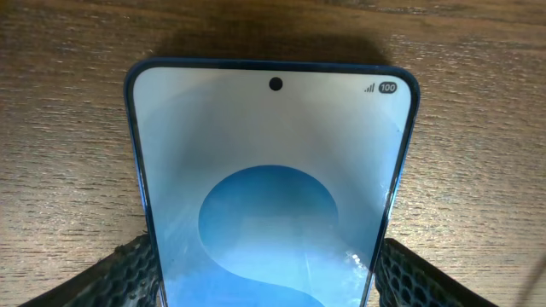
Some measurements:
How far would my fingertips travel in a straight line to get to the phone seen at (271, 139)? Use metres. Distance from the claw tips to the phone is estimated at 0.043 meters.
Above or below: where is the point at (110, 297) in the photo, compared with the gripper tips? The point at (110, 297) appears below the gripper tips in the photo.
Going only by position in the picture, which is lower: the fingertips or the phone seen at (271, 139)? In the picture, the fingertips appear lower than the phone seen at (271, 139).
